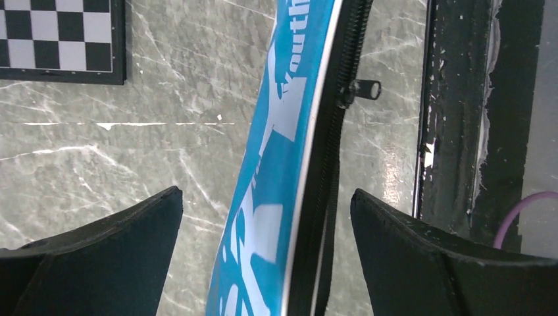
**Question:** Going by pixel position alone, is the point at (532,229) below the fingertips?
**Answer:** yes

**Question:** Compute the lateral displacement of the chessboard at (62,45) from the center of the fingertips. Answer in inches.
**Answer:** 10.8 inches to the left

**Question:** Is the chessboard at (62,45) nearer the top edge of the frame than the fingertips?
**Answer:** yes

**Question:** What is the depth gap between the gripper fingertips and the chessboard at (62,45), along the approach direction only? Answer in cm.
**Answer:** 25.8 centimeters

